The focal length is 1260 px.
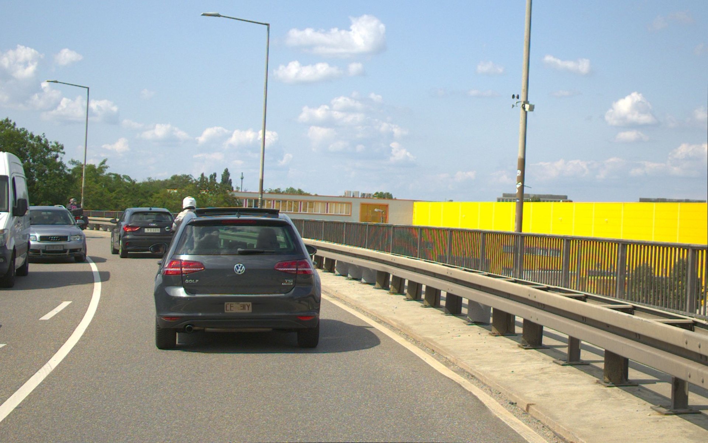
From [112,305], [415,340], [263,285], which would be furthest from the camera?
[112,305]

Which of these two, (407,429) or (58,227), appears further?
(58,227)

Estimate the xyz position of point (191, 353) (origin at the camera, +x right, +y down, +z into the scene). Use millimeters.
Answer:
(-1630, 1375, 12873)

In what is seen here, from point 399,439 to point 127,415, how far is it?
2.10 m

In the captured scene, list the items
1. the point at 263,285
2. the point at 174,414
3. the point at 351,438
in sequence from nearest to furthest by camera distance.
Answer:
the point at 351,438 → the point at 174,414 → the point at 263,285

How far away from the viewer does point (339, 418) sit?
9.00m

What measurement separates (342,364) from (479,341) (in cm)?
193

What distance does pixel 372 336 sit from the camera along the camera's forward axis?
14.6 metres

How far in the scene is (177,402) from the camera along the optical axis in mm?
9574

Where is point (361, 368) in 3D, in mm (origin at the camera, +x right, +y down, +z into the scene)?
(88, 1402, 11797)

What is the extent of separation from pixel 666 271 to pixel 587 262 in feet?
10.8

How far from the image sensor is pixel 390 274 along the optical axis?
21670 millimetres

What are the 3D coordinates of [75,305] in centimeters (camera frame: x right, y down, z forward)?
(-410, 130, 1877)

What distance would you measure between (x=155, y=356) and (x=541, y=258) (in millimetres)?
11108

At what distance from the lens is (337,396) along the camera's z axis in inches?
396

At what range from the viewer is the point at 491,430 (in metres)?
8.46

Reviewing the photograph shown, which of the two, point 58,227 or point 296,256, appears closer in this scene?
point 296,256

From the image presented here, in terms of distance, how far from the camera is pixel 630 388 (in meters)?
9.70

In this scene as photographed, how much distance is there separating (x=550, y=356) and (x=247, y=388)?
307 cm

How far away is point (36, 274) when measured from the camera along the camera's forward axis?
2607cm

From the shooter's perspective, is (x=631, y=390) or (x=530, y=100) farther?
(x=530, y=100)

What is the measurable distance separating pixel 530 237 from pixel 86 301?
8.15 metres

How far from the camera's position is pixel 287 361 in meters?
12.3
